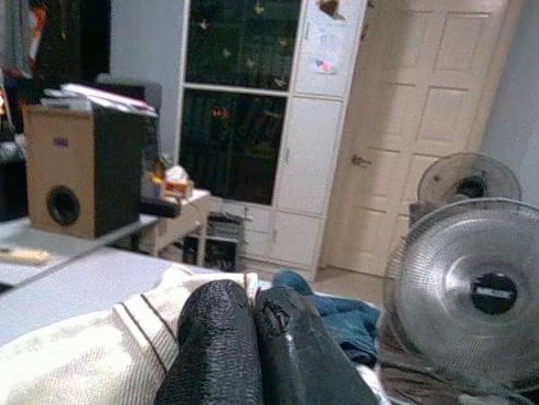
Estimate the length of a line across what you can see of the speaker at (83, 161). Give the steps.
Actual size ≈ 32.3 cm
Opposite edges: (82, 236), (84, 111)
Size in the image = sqrt((84 - 82)^2 + (236 - 111)^2) = 125 px
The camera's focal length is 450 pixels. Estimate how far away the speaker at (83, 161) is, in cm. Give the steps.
Depth = focal length * actual size / size in the image = 450 * 32.3 / 125 = 116.3 cm
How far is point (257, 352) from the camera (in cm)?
7.3
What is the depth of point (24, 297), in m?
0.874
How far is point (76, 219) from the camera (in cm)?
120.6
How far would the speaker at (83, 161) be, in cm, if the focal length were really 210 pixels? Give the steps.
Depth = focal length * actual size / size in the image = 210 * 32.3 / 125 = 54.3 cm
